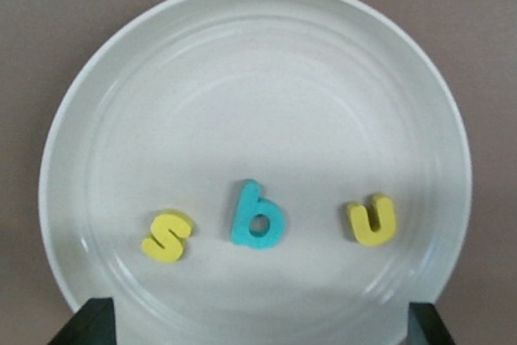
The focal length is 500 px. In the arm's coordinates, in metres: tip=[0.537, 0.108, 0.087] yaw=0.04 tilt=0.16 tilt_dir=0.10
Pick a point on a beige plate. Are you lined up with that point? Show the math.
Beige plate: at (140, 75)
Spot straight below the gripper: (247, 234)
Error right in the picture ≈ -0.047 m
Error up in the picture ≈ 0.078 m
Picture right, in the arm's axes = (cos(yaw), sin(yaw)) = (cos(0.04), sin(0.04)) = (0.999, 0.040)
Picture up, in the arm's axes = (-sin(yaw), cos(yaw)) = (-0.040, 0.999)
Move = error right · picture right + error up · picture up = -0.047 · (0.999, 0.040) + 0.078 · (-0.040, 0.999) = (-0.050, 0.076) m
Target = tip + move = (0.537, 0.108) + (-0.050, 0.076) = (0.487, 0.184) m
Length of the move = √((-0.050)² + 0.076²) = 0.091 m
Lined up (within 0.02 m)? 0.091 ≥ 0.02, so no
